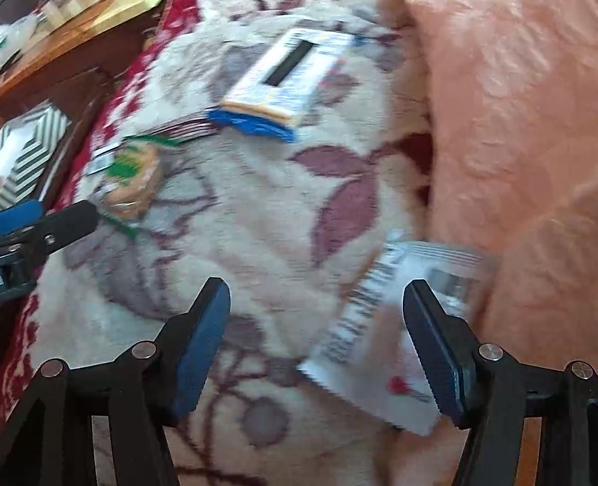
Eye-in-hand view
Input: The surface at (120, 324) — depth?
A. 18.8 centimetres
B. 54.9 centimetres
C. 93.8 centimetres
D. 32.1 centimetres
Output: A
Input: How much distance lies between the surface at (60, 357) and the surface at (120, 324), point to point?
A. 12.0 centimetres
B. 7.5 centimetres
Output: B
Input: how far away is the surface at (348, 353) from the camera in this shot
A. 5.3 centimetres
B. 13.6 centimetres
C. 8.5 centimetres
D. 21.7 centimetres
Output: B
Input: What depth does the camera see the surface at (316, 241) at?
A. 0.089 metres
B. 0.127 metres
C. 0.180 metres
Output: C
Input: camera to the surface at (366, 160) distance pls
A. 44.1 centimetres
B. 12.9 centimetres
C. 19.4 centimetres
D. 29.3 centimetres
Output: C
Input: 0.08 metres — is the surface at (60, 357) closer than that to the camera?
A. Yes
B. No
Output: B
